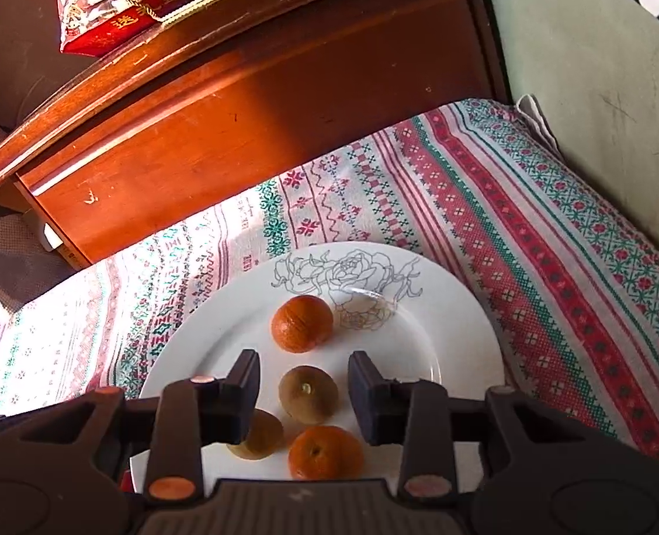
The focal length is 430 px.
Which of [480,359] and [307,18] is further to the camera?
[307,18]

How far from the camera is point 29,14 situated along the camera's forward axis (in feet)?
1.78

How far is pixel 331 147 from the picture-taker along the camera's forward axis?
0.36m

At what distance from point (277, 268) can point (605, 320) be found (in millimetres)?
198

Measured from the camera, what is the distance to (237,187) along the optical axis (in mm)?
375

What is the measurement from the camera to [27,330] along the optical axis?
1.247 ft

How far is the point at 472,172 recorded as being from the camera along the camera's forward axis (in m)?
0.29

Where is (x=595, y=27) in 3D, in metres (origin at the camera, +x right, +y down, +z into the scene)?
(0.146, -0.127, 0.175)

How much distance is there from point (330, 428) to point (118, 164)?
0.30 metres

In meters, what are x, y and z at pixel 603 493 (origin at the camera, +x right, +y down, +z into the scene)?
(0.042, 0.034, 0.050)

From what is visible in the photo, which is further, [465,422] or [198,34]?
[198,34]

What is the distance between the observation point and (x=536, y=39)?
251 mm

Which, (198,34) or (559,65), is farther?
(198,34)

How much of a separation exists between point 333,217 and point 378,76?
120 millimetres

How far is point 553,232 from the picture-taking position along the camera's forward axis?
22.4 cm

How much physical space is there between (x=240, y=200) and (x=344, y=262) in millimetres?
137

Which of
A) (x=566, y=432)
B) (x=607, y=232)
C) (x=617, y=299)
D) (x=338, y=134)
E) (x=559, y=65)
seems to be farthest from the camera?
(x=338, y=134)

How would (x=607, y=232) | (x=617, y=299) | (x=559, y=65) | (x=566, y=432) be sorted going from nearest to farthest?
(x=566, y=432) < (x=617, y=299) < (x=607, y=232) < (x=559, y=65)

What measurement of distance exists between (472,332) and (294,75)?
231 mm

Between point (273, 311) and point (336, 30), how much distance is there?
208mm

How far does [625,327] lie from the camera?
16.9 centimetres

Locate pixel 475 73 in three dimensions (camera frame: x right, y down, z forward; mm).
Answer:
(125, -161, 325)

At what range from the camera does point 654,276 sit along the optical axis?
0.571 feet
